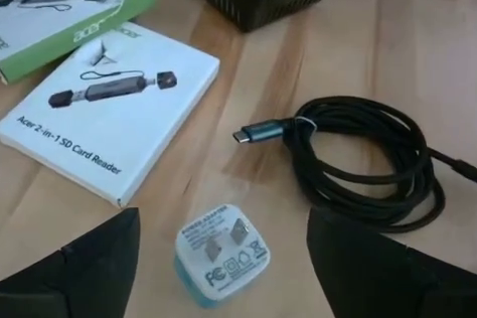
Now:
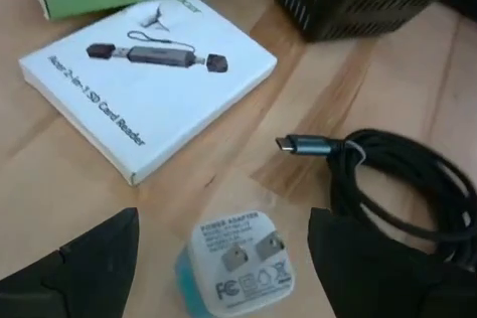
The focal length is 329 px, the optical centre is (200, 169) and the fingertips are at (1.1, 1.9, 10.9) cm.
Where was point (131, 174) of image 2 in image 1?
[117, 200]
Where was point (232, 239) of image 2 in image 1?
[209, 233]
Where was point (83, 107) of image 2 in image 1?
[59, 153]
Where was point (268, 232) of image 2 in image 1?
[235, 221]
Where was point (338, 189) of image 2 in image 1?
[300, 163]
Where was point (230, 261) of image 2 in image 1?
[212, 253]
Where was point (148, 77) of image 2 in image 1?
[108, 111]
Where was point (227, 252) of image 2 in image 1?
[207, 246]
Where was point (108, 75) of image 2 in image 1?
[73, 120]
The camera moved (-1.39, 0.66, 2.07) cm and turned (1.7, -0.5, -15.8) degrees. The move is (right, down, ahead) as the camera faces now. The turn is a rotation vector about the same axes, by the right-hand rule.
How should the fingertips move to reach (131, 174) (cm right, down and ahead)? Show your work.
Same point in image 1: (117, 200)
Lens distortion: small
With the camera's turn undone = (117, 200) rotated by (-1.7, 0.5, 15.8) degrees = (113, 186)
Shift in x = 113 − 131 = -18 px
Pixels from centre = 113 − 200 = -87 px
Depth = (focal length × move right − pixels from centre × move ahead) ÷ shift = (329 × (-1.39) − (-87) × 2.07) ÷ (-18) = (-457.31 − (-180.09)) ÷ (-18) = -277.22 ÷ (-18) = 15.4 cm
Right of the camera = (x − centre x) × depth ÷ focal length = (131 − 200) × 15.4 ÷ 329 = -3.2 cm
Down from the camera = (y − centre y) × depth ÷ focal length = (174 − 169) × 15.4 ÷ 329 = 0.2 cm
Offset = (right, down, depth) − fingertips = (-3.2, 0.2, 15.4) − (1.1, 1.9, 10.9) = (-4.3, -1.7, 4.5) cm
Would the fingertips close on that exact spot? no
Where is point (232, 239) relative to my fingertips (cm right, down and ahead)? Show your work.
Same point in image 1: (209, 233)
Lens distortion: small
With the camera's turn undone = (209, 233) rotated by (-1.7, 0.5, 15.8) degrees = (193, 244)
Shift in x = 193 − 232 = -39 px
Pixels from centre = 193 − 200 = -7 px
Depth = (focal length × move right − pixels from centre × move ahead) ÷ shift = (329 × (-1.39) − (-7) × 2.07) ÷ (-39) = (-457.31 − (-14.49)) ÷ (-39) = -442.82 ÷ (-39) = 11.4 cm
Right of the camera = (x − centre x) × depth ÷ focal length = (232 − 200) × 11.4 ÷ 329 = 1.1 cm
Down from the camera = (y − centre y) × depth ÷ focal length = (239 − 169) × 11.4 ÷ 329 = 2.4 cm
Offset = (right, down, depth) − fingertips = (1.1, 2.4, 11.4) − (1.1, 1.9, 10.9) = (0.0, 0.5, 0.5) cm
Would the fingertips close on that exact spot? yes
